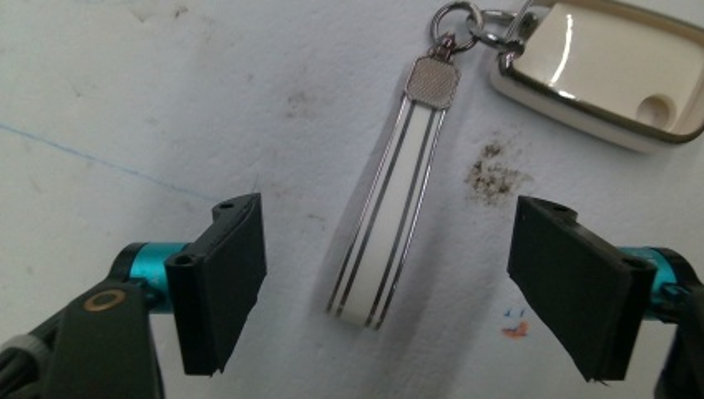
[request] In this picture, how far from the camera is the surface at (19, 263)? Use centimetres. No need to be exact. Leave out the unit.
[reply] 13
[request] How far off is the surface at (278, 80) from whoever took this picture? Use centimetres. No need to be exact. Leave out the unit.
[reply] 13
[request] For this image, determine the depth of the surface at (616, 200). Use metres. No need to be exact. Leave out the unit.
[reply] 0.13
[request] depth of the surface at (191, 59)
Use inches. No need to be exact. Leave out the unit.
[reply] 5
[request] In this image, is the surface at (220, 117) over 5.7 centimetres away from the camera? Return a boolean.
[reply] true
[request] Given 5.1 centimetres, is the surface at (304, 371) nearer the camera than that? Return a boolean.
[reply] false
